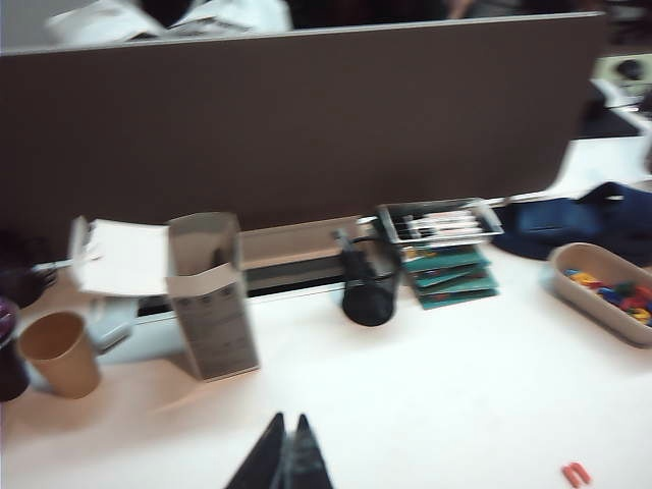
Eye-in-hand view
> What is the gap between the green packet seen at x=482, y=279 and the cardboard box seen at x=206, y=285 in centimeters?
26 cm
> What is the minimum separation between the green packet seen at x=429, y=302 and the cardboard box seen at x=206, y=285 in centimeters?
26 cm
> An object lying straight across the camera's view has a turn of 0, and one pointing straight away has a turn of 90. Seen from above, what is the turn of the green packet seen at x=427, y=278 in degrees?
14 deg
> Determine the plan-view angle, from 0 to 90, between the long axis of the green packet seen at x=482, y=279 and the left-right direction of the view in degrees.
11 deg
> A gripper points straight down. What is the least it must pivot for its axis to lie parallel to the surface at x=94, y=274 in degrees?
67 deg
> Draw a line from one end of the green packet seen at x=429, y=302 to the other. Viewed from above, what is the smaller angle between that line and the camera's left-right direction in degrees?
8 deg
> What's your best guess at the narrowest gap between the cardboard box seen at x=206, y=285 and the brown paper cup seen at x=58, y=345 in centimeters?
11 cm
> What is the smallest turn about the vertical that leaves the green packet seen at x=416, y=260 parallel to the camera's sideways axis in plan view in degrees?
7 deg
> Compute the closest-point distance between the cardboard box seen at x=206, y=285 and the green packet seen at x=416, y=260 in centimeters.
25 cm
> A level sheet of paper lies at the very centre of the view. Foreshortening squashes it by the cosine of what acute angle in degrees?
51 deg
